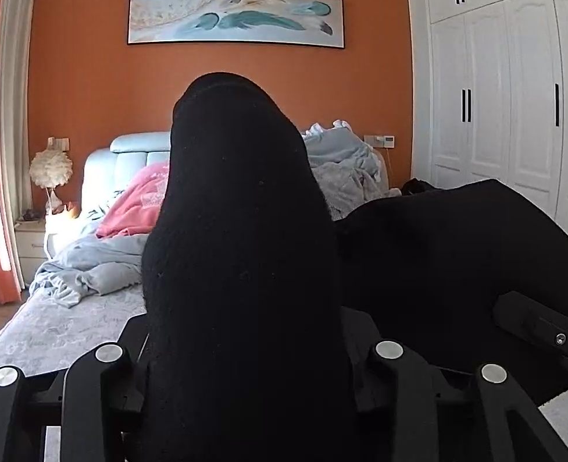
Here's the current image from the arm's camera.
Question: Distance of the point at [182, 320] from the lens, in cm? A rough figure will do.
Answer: about 8 cm

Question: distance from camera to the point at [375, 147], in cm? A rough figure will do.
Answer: about 248 cm

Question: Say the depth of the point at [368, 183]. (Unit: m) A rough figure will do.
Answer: about 1.69 m

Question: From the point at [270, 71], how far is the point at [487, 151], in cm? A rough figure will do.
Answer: about 151 cm

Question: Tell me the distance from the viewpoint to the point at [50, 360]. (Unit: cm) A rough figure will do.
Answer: about 71 cm

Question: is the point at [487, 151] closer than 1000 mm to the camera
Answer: no

